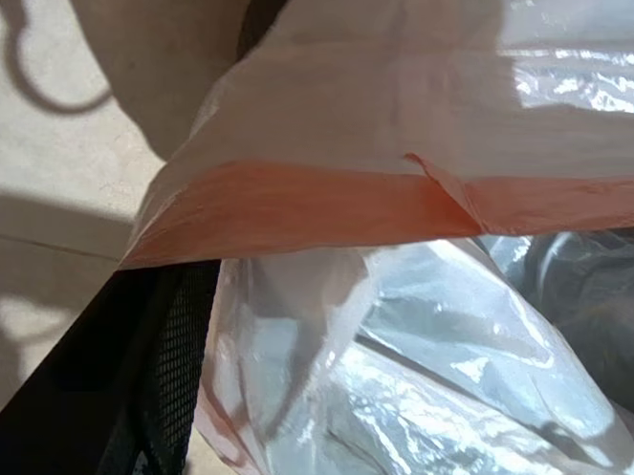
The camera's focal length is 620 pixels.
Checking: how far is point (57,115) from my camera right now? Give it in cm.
40 cm
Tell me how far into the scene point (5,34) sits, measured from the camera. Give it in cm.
37 cm
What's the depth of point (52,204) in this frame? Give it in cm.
43 cm
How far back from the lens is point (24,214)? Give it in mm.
427 mm
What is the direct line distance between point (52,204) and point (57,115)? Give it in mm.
61 mm
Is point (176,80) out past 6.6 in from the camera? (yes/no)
yes
